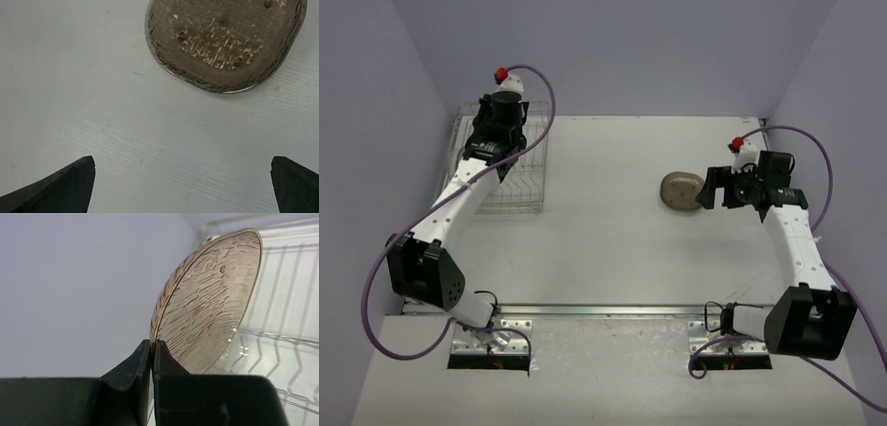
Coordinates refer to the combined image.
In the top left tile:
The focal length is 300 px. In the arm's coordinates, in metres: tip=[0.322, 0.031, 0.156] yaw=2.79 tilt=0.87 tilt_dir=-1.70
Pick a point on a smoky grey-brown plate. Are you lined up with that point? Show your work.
Smoky grey-brown plate: at (226, 12)
Spot straight below the gripper: (223, 141)
Gap right in the picture ≈ 0.008 m
Gap up in the picture ≈ 0.127 m
Picture right, in the arm's axes = (cos(yaw), sin(yaw)) = (cos(2.79), sin(2.79)) = (-0.939, 0.344)
Picture up, in the arm's axes = (-sin(yaw), cos(yaw)) = (-0.344, -0.939)
Move = gap right * picture right + gap up * picture up = 0.008 * (-0.939, 0.344) + 0.127 * (-0.344, -0.939) = (-0.051, -0.117) m
Goal = tip + move = (0.322, 0.031) + (-0.051, -0.117) = (0.271, -0.086) m
Length of the move = sqrt((-0.051)^2 + (-0.117)^2) = 0.128 m
Lined up (within 0.02 m)? 0.128 >= 0.02, so no
